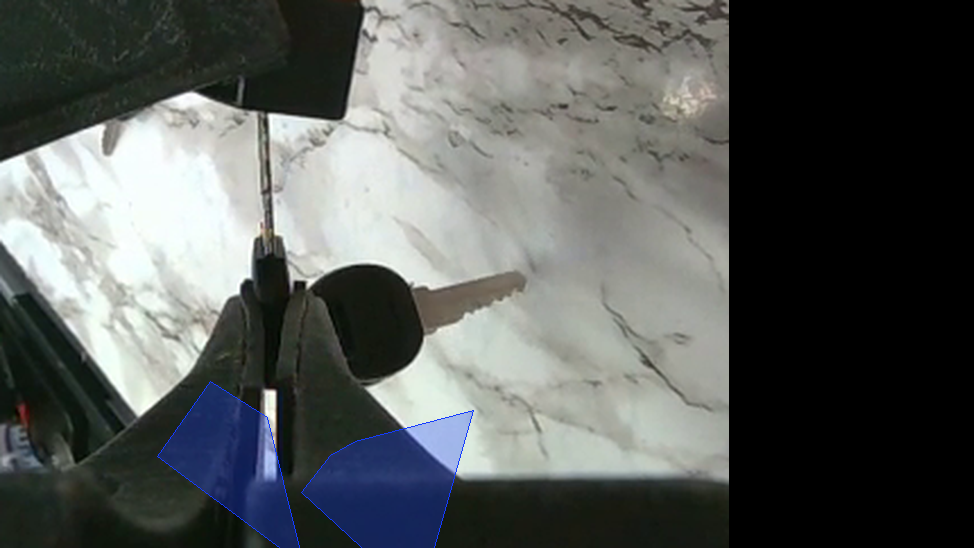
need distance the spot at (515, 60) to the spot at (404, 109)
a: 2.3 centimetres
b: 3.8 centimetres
b: 3.8 centimetres
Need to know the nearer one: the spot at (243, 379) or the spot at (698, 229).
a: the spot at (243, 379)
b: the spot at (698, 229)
a: the spot at (243, 379)
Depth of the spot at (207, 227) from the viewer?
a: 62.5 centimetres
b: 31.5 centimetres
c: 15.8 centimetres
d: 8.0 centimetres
b: 31.5 centimetres
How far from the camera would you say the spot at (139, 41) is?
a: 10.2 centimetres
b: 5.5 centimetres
a: 10.2 centimetres
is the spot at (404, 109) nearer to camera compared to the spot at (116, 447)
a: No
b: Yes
a: No
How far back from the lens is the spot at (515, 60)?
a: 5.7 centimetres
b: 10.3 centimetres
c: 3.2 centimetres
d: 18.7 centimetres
d: 18.7 centimetres
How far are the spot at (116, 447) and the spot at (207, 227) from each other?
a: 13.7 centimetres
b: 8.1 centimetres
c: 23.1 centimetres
c: 23.1 centimetres
